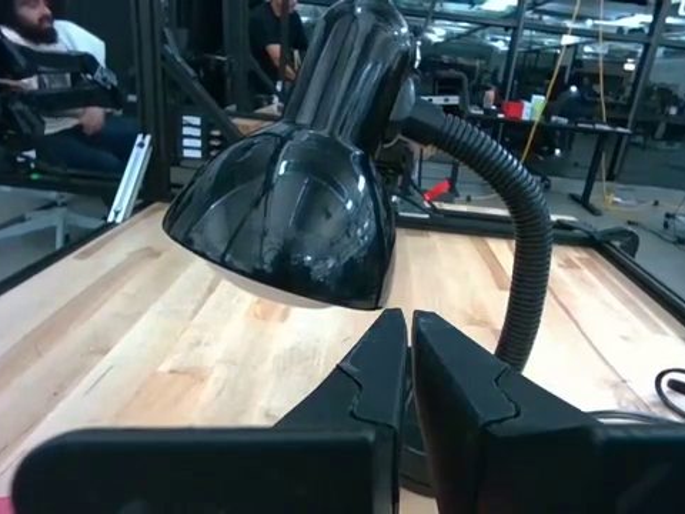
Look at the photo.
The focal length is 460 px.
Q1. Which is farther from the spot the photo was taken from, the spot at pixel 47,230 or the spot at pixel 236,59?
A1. the spot at pixel 47,230

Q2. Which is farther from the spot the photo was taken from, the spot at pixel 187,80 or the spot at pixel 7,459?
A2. the spot at pixel 187,80

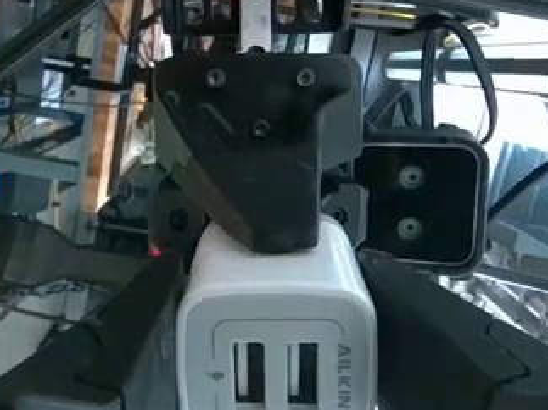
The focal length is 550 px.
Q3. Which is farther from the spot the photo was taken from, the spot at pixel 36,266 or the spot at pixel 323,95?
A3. the spot at pixel 36,266

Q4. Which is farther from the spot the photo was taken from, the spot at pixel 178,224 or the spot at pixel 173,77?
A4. the spot at pixel 178,224

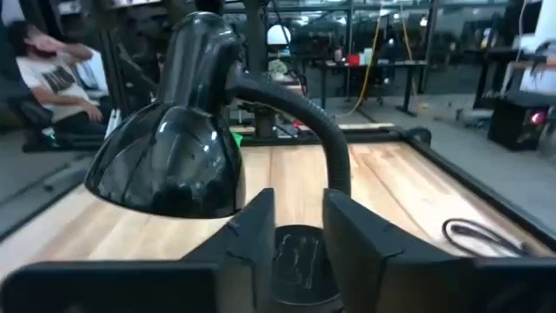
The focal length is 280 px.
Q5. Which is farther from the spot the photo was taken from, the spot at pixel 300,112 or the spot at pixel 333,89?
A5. the spot at pixel 333,89

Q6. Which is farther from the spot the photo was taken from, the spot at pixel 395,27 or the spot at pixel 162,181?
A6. the spot at pixel 395,27

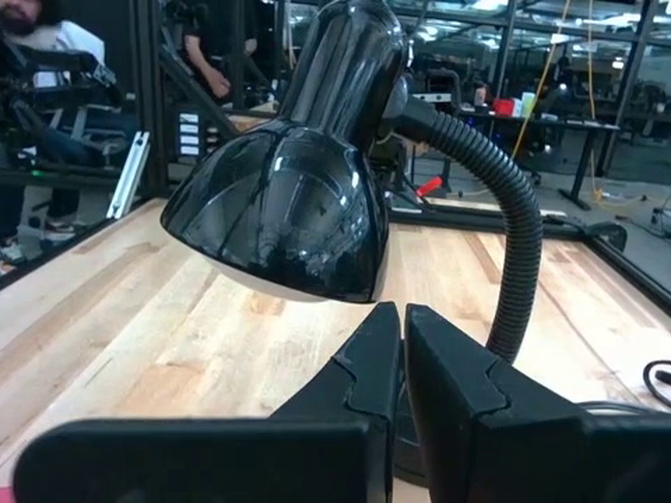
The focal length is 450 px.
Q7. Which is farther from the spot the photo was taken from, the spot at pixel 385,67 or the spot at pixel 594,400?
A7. the spot at pixel 594,400

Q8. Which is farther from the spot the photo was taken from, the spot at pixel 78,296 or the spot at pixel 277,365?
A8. the spot at pixel 78,296

